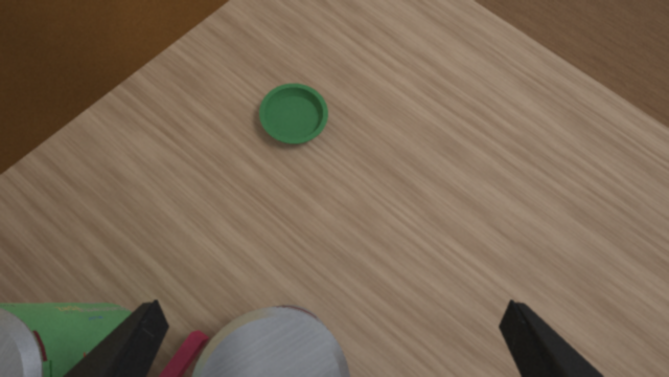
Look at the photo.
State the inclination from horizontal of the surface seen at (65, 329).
90 degrees
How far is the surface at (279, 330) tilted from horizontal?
0 degrees
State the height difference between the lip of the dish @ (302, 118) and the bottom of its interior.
0.008 m
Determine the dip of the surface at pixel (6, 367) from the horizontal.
0 degrees
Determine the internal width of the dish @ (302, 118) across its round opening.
0.052 m
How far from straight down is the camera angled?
19 degrees
